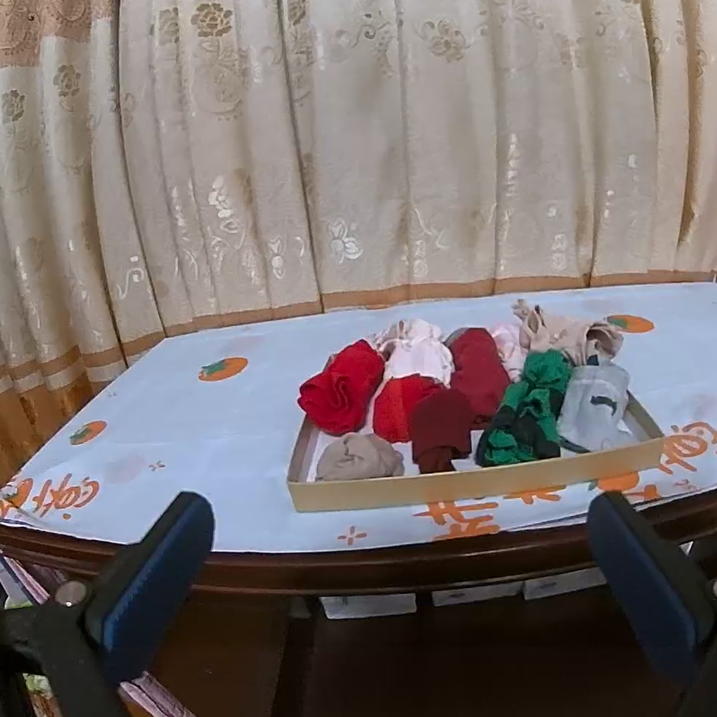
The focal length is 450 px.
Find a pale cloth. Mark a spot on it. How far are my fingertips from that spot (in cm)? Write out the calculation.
Where the fingertips would meet: pixel (398, 483), depth ~ 13.1 cm
Pale cloth: pixel (355, 456), depth ~ 32.6 cm
Ahead = object depth - fingertip depth = 32.6 - 13.1 = 19.5 cm
Right of the fingertips ~ -3.1 cm
Down from the fingertips ~ 3.1 cm
Straight-line distance = sqrt(ahead**2 + right**2 + down**2) = sqrt(19.5**2 + (-3.1)**2 + 3.1**2) = 20.0 cm
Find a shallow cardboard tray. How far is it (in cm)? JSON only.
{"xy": [507, 479], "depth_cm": 32.9}
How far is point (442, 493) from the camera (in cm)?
33.3
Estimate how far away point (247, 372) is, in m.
0.621
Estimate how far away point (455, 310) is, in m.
0.767
